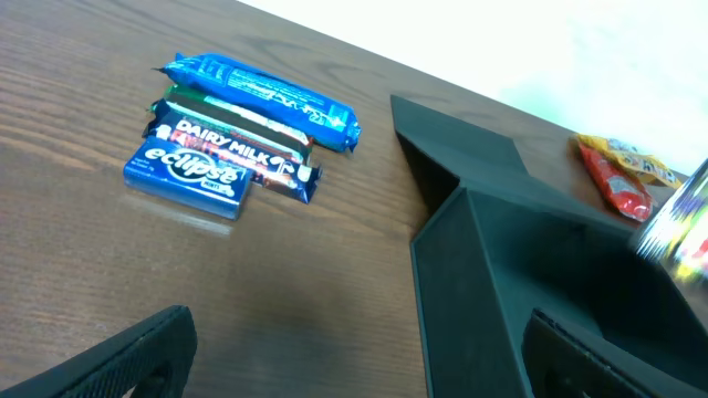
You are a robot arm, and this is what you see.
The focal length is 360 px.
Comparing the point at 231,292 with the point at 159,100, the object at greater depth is the point at 159,100.
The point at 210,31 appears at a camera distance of 42cm.
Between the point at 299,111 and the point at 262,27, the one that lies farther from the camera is the point at 262,27.
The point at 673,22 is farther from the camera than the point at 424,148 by 18cm.
